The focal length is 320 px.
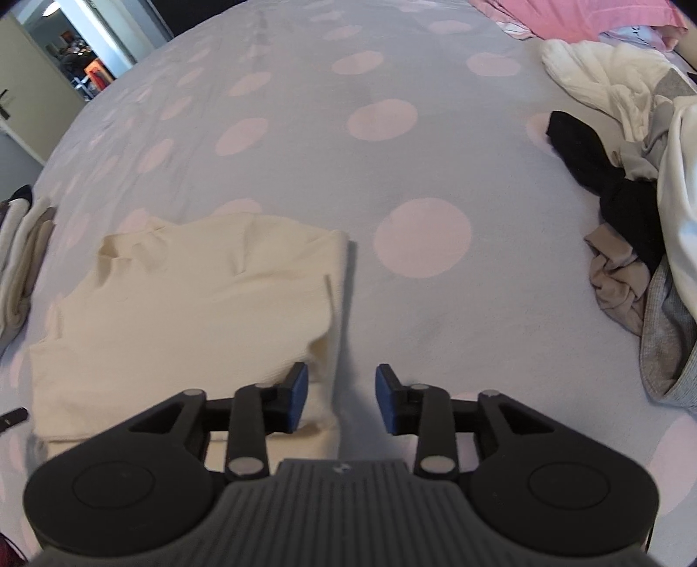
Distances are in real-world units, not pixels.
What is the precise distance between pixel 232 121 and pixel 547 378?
450mm

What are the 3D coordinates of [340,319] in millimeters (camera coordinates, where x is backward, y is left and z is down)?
(-215, 3, 17)

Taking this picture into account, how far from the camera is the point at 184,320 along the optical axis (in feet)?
0.853

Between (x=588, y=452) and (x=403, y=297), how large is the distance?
0.558 ft

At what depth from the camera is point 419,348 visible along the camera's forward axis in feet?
0.654

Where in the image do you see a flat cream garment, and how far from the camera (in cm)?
(196, 305), 26.2 cm

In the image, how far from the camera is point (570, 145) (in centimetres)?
21.1

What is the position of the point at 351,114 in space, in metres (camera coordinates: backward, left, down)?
(-0.313, -0.007, -0.194)

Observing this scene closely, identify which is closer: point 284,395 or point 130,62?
point 284,395

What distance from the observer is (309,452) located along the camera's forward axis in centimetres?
18.9

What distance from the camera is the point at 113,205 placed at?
0.390m

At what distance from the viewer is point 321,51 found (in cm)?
40.9

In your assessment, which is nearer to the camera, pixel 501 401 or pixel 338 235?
pixel 501 401

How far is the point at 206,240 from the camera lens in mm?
283

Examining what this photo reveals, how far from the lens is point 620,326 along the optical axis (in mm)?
163

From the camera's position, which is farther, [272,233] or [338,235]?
[272,233]

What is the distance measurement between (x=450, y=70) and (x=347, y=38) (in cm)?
21.8

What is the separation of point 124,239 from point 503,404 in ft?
1.314

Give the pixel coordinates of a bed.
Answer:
(305,144)
